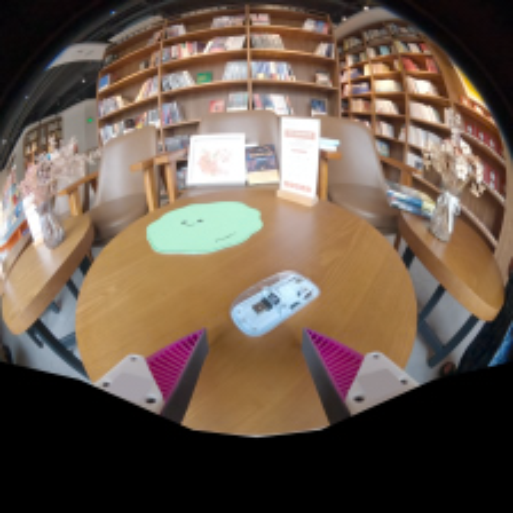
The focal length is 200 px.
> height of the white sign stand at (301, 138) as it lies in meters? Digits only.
0.207
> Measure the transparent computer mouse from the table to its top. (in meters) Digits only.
0.019
